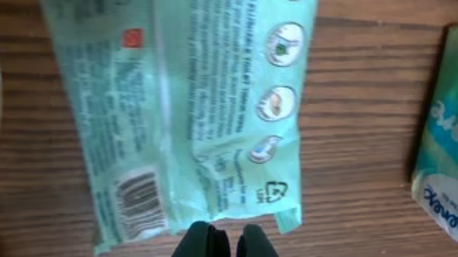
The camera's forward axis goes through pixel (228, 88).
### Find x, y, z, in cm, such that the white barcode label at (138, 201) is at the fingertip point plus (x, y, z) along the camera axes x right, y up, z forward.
(-2.8, -0.3, 4.9)

